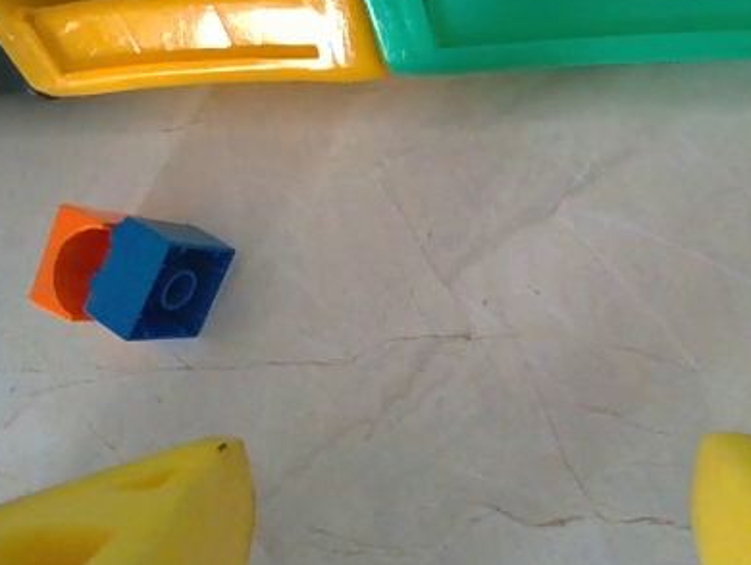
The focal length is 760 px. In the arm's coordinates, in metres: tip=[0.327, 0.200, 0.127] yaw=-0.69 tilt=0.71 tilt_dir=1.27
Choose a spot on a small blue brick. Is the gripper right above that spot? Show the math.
Small blue brick: pixel (164, 280)
Going straight down, the gripper lands at: (604, 400)
Offset right in the image ≈ -0.122 m
Offset up in the image ≈ 0.034 m
Image right, in the arm's axes = (cos(yaw), sin(yaw)) = (cos(-0.69), sin(-0.69)) = (0.771, -0.637)
Image up, in the arm's axes = (-sin(yaw), cos(yaw)) = (0.637, 0.771)
Move = offset right * image right + offset up * image up = -0.122 * (0.771, -0.637) + 0.034 * (0.637, 0.771) = (-0.072, 0.104) m
Goal = tip + move = (0.327, 0.200) + (-0.072, 0.104) = (0.255, 0.304) m
Distance to move = sqrt((-0.072)^2 + 0.104^2) = 0.126 m
Lined up (within 0.02 m)? 0.126 >= 0.02, so no
